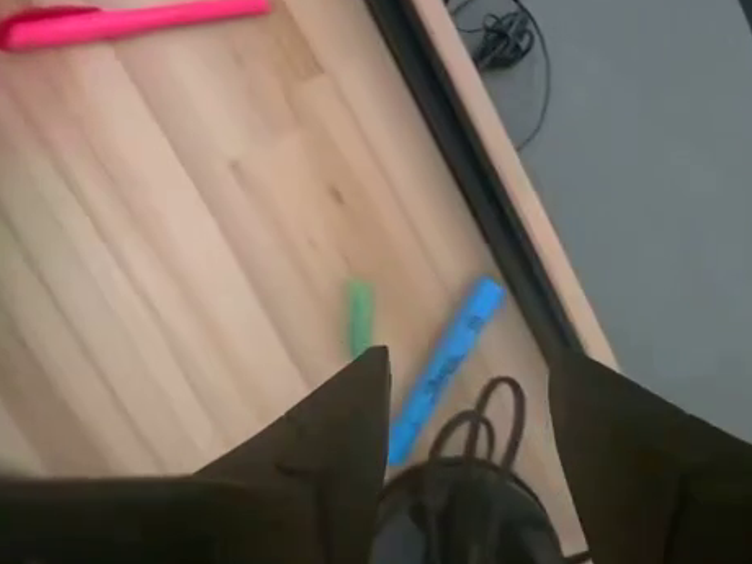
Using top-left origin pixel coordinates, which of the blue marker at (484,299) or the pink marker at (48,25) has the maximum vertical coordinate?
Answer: the blue marker
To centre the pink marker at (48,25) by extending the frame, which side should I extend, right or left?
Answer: left
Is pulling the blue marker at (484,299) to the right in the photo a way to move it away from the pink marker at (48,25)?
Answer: yes
